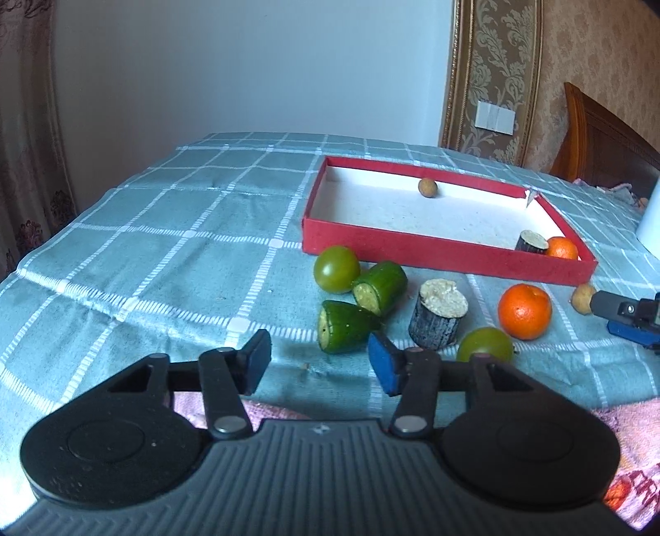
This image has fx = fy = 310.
Input: What's the straight distance from the green checked cloth at (165,256) over to the red tray at (433,252)?
A: 5.3 centimeters
B: 23.2 centimeters
C: 2.6 centimeters
D: 11.1 centimeters
Output: B
Input: Okay, the small brown longan at (428,188) versus the dark cut stub at (531,241): which one's closer to the camera?
A: the dark cut stub
B: the small brown longan
Output: A
Input: how far away is the green tomato at (336,269) from the camera in this shot
A: 20.8 centimeters
B: 9.8 centimeters
C: 44.2 centimeters
Output: A
Input: How far does the red tray at (433,252) lie from the point of view of this shot?
A: 15.6 centimeters
B: 37.0 centimeters
C: 57.1 centimeters
D: 24.0 centimeters
Output: D
